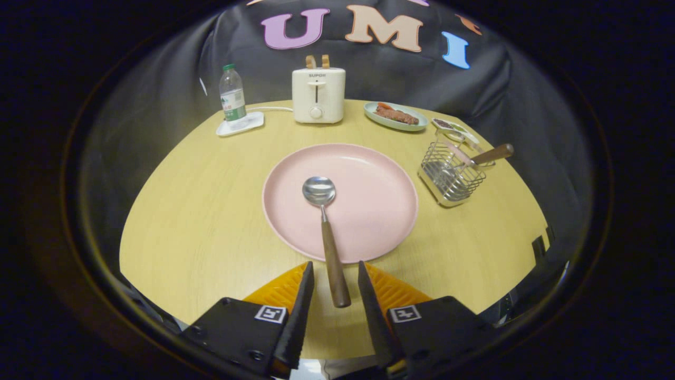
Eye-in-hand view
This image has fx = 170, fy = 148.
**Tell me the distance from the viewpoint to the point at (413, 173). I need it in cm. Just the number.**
29.6

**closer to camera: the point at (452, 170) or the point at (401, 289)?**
point at (401, 289)

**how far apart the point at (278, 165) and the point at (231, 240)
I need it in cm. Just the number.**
13.7

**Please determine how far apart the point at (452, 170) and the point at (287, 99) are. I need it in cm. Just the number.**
76.6

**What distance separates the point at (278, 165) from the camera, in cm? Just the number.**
23.8

